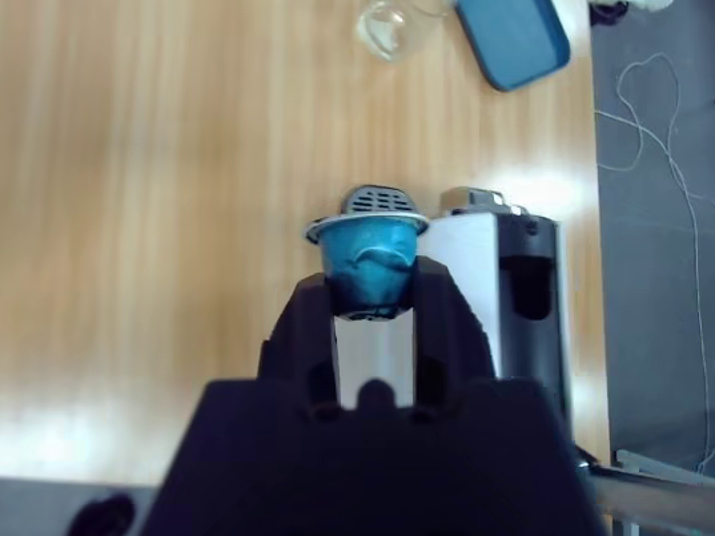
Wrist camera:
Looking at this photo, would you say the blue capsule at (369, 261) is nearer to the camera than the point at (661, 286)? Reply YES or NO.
YES
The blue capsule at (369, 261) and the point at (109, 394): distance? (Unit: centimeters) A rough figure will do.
31 cm
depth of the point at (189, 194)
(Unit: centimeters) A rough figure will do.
36 cm
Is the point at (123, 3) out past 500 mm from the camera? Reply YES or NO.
NO
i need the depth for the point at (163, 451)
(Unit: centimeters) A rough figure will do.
33 cm
